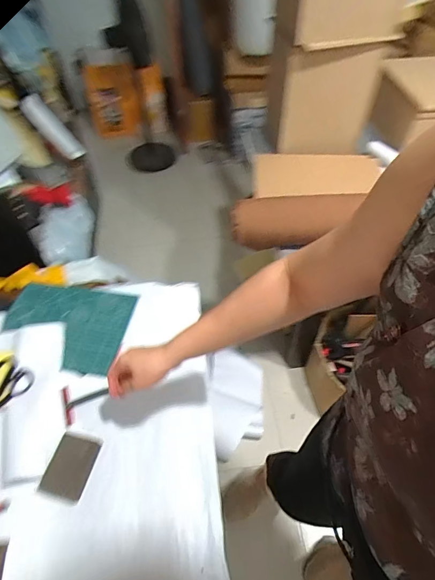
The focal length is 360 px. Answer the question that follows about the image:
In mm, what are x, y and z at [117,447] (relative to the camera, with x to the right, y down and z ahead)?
(-183, 286, 652)

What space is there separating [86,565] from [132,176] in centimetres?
207.6

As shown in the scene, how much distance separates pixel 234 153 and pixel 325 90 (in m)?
1.320

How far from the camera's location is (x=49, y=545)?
553 millimetres

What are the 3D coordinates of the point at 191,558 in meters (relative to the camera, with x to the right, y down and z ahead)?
(-0.040, 0.417, 0.558)

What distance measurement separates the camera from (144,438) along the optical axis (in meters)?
0.668

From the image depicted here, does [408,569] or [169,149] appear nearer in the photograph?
[408,569]

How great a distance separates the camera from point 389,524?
1.079 feet

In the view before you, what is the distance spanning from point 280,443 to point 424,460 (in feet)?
3.849

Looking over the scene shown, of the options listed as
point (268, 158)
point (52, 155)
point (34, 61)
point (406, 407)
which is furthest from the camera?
point (52, 155)

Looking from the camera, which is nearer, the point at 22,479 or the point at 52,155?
the point at 22,479

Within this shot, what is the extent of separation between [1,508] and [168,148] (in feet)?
7.200

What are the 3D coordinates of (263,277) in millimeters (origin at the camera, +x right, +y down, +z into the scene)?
(62, -16, 477)

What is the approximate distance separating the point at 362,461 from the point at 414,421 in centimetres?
14.9

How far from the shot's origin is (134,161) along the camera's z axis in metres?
2.328

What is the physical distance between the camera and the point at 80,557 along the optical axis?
21.53 inches

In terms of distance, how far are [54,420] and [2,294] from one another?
497mm

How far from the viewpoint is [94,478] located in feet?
2.028

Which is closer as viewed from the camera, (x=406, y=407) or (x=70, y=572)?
(x=406, y=407)

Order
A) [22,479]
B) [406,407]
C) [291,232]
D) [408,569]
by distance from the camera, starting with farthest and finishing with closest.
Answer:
[291,232] > [22,479] > [408,569] > [406,407]

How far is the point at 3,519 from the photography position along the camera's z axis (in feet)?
1.917

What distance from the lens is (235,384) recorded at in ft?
4.568

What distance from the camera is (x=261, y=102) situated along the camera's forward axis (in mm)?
2143
